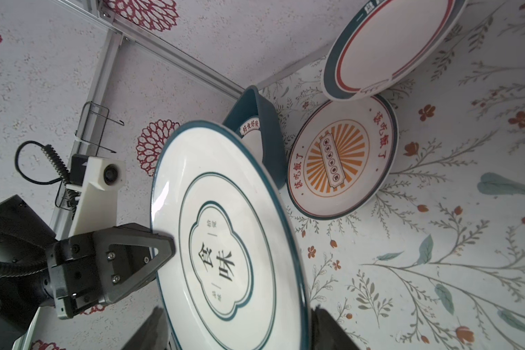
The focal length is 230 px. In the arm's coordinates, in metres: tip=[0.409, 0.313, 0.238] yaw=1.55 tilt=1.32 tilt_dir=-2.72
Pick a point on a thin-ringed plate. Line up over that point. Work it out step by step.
Thin-ringed plate: pixel (342, 155)
Going straight down, the gripper lands at: (284, 325)
Error right in the image ~ -0.040 m (measured in the arm's xy plane; from this camera angle, the point appears right of the landing spot)
Error up in the image ~ 0.211 m
Image right, in the arm's axes = (cos(yaw), sin(yaw)) = (cos(1.55), sin(1.55)) = (0.021, 1.000)
Image up, in the arm's axes = (-sin(yaw), cos(yaw)) = (-1.000, 0.021)
Move = error right * image right + error up * image up = -0.040 * (0.021, 1.000) + 0.211 * (-1.000, 0.021) = (-0.212, -0.036) m
New position = tip + move = (0.409, 0.313) + (-0.212, -0.036) = (0.197, 0.277) m
Length of the move = sqrt((-0.212)**2 + (-0.036)**2) = 0.215 m
Lined up before moving (within 0.02 m)? 0.215 >= 0.02, so no
